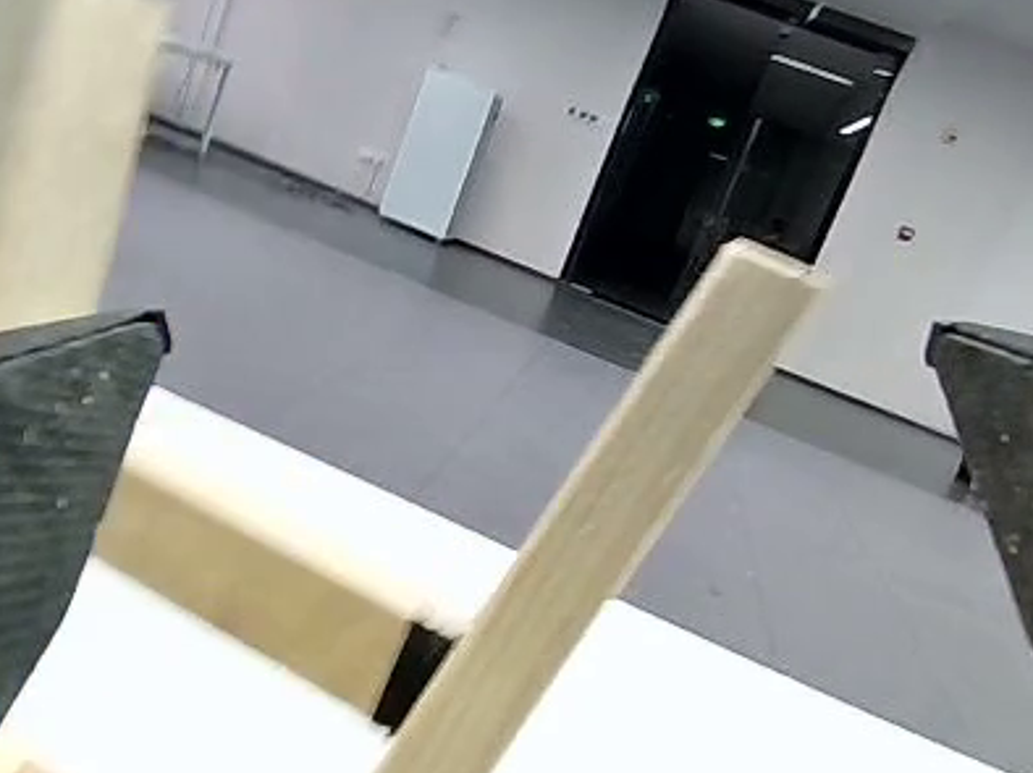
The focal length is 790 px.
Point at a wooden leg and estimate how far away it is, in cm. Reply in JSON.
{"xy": [706, 368], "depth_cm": 13.8}
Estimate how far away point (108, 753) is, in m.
0.29
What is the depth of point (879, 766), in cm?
45.5
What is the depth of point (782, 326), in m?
0.13
